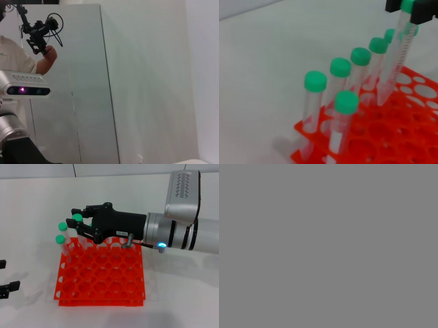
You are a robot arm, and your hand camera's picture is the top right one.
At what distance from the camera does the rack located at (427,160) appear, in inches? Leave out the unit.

13.4

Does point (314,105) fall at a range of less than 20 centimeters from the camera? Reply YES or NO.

NO

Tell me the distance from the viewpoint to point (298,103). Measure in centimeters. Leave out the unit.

45.2

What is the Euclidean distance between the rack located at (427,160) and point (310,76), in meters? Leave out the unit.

0.149

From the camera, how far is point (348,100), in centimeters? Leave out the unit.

28.4

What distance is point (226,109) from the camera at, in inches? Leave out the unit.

16.5

